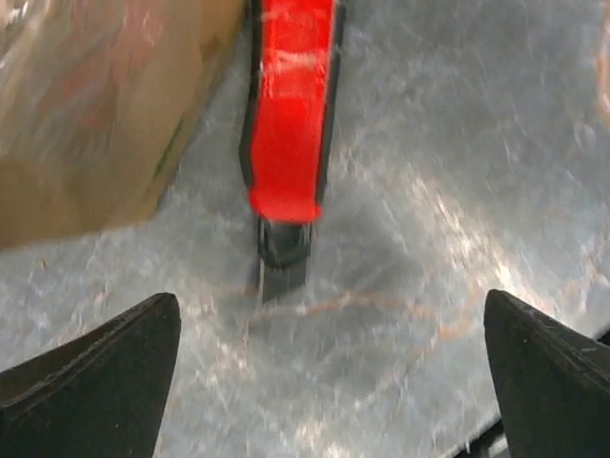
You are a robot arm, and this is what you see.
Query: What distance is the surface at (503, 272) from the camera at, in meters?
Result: 0.210 m.
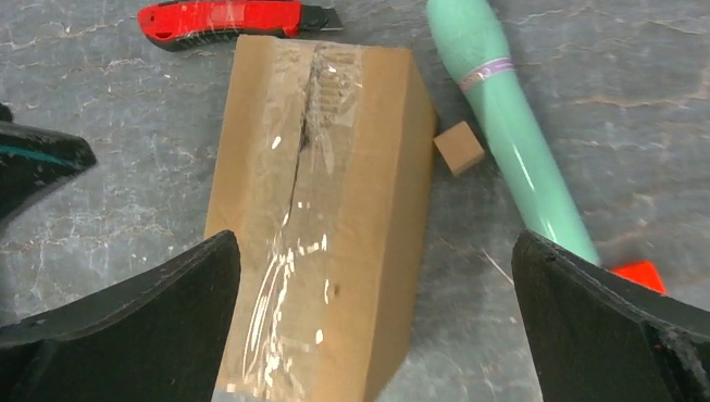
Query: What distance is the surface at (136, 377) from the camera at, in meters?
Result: 0.090 m.
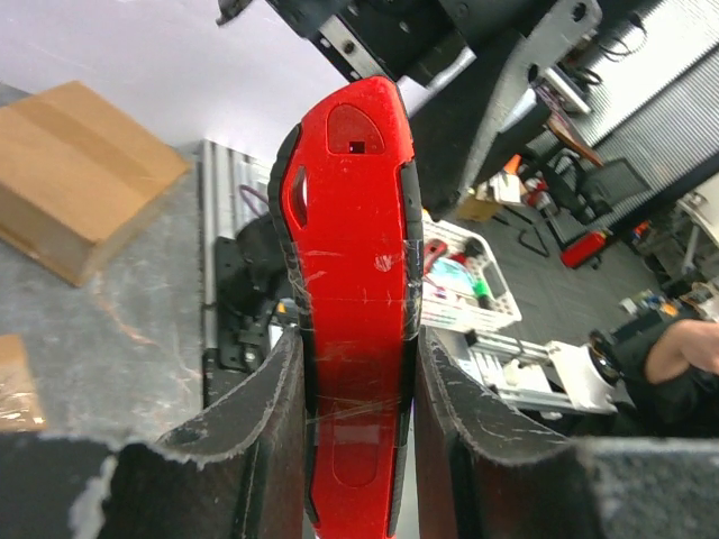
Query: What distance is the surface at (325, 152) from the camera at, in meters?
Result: 0.118 m.
